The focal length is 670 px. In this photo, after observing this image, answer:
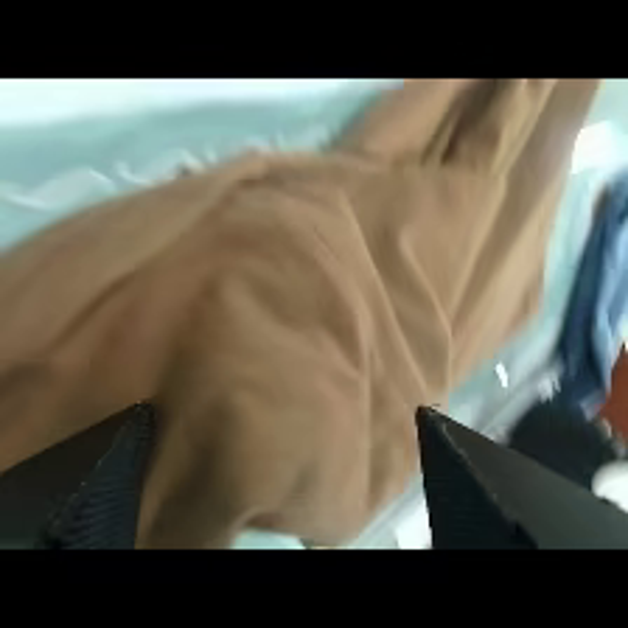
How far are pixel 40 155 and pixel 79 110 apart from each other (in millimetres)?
17

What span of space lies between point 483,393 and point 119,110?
0.468 metres

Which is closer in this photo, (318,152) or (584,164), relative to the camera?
(318,152)

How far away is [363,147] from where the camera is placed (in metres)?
0.297

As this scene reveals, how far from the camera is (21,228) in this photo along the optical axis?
0.596 ft

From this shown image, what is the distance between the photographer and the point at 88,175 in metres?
0.192

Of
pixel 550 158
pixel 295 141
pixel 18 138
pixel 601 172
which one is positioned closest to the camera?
pixel 18 138

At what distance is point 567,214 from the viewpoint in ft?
1.909

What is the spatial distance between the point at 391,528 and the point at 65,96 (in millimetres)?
415

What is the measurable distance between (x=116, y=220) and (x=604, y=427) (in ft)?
1.881

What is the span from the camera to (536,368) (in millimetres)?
708

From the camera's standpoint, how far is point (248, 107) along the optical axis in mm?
233

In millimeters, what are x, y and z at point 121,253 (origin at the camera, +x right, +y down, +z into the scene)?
(-53, -22, 211)

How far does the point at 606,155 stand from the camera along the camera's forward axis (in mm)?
611

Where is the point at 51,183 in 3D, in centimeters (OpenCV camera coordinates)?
(-6.6, -3.9, 18.4)

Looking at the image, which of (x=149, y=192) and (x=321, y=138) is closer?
(x=149, y=192)

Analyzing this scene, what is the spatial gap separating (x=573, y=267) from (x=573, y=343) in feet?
0.356

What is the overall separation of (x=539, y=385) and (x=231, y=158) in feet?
1.822

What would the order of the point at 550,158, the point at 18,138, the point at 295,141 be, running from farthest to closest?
the point at 550,158
the point at 295,141
the point at 18,138

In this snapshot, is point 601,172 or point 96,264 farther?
point 601,172

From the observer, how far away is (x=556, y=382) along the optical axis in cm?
73.5

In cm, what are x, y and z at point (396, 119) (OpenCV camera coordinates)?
(4.8, -9.5, 31.0)

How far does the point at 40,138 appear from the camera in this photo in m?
0.177
